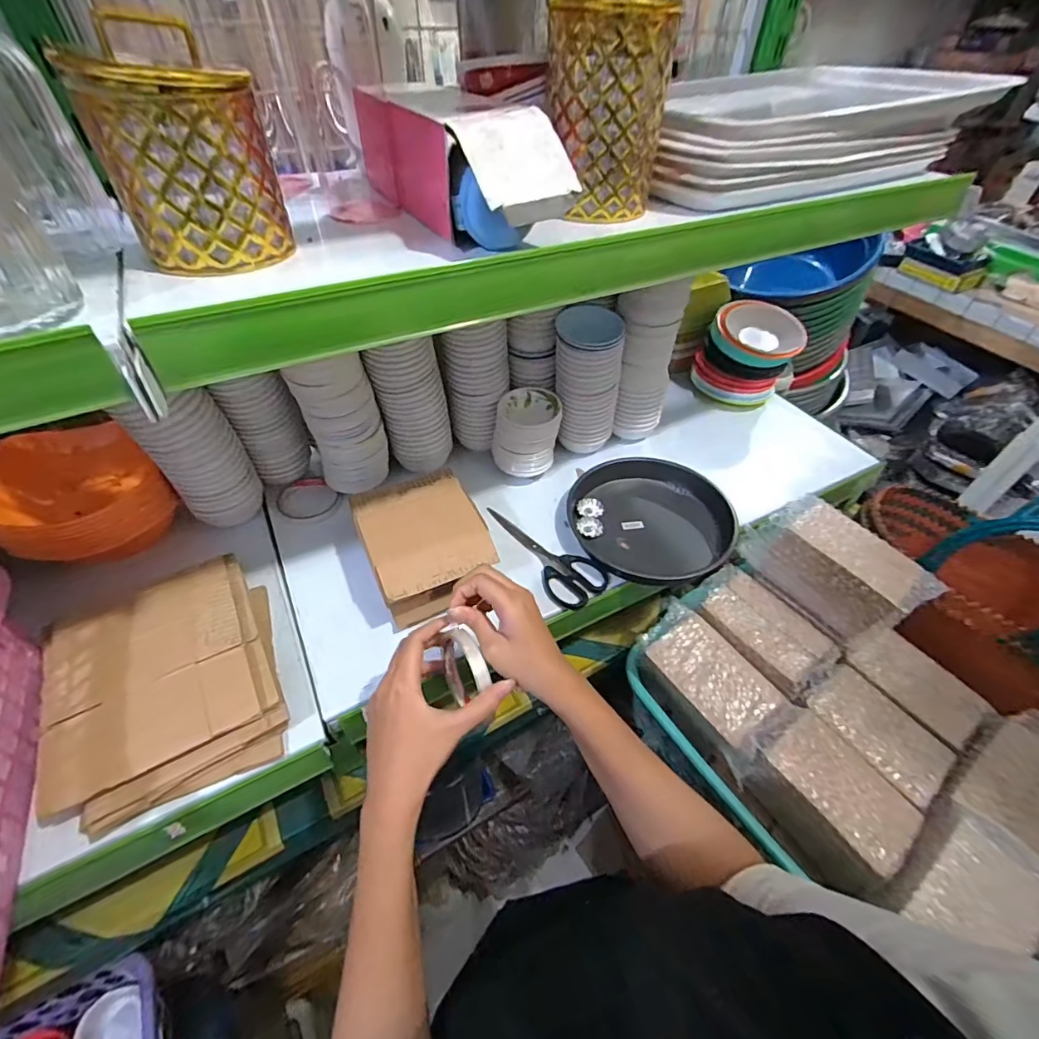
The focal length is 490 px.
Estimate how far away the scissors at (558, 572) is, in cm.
63.7
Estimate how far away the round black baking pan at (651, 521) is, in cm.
65.5
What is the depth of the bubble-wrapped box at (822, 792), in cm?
52.5
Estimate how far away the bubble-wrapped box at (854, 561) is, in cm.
59.5
